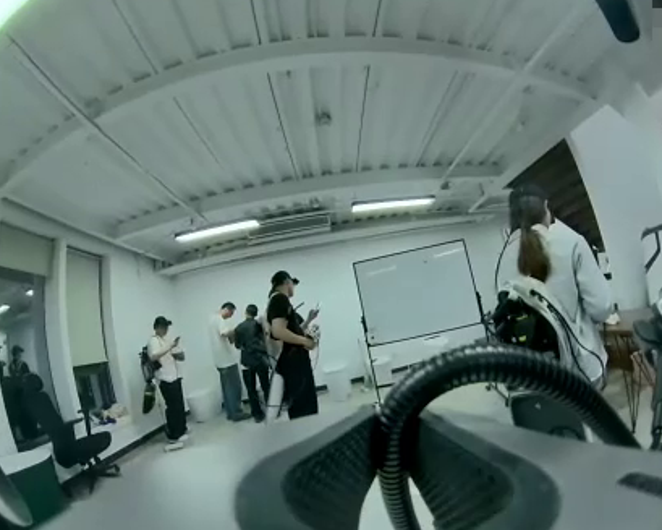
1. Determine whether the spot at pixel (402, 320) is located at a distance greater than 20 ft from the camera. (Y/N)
N
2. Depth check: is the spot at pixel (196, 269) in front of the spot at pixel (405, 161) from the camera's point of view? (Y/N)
N
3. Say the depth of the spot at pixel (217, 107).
Along the camera's viewing axis, the spot at pixel (217, 107) is 5.6 ft out.
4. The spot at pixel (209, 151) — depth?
The spot at pixel (209, 151) is at a depth of 7.0 ft.
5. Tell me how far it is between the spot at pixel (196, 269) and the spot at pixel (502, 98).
The 3D distance between the spot at pixel (196, 269) and the spot at pixel (502, 98) comes to 15.7 ft.
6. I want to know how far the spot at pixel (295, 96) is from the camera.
From the look of it, the spot at pixel (295, 96) is 5.7 ft from the camera.
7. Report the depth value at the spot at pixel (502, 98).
The camera sees the spot at pixel (502, 98) at a depth of 4.9 ft.
